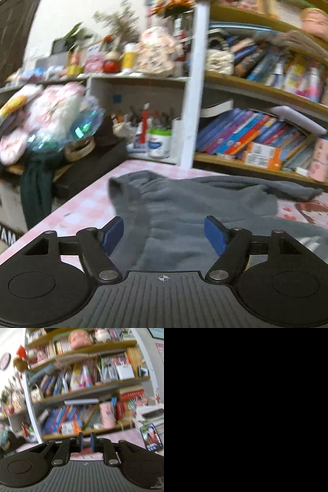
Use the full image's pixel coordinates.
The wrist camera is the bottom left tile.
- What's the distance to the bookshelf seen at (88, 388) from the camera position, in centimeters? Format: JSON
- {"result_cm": 60.3}
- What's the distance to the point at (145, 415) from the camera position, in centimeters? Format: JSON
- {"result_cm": 44.1}
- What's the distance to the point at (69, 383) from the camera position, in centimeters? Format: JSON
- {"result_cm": 67.5}
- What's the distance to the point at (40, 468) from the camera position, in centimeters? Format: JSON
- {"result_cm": 4.6}
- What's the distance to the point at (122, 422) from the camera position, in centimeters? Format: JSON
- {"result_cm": 60.4}
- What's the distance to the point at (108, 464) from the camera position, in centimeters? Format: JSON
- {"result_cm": 5.2}
